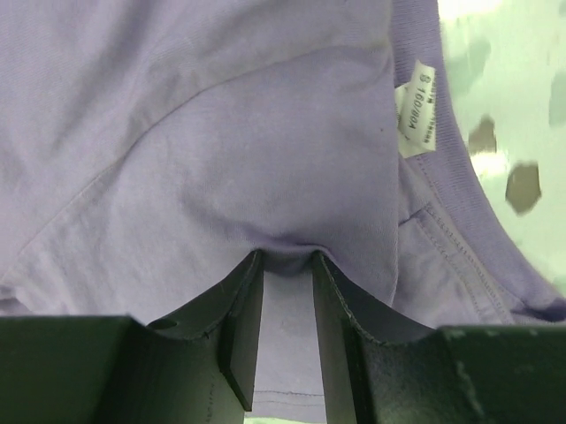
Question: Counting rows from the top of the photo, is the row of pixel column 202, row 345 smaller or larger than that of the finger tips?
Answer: Larger.

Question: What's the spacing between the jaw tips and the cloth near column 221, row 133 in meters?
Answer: 0.058

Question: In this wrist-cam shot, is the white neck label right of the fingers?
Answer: Yes.

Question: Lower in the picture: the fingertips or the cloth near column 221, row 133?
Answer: The fingertips.

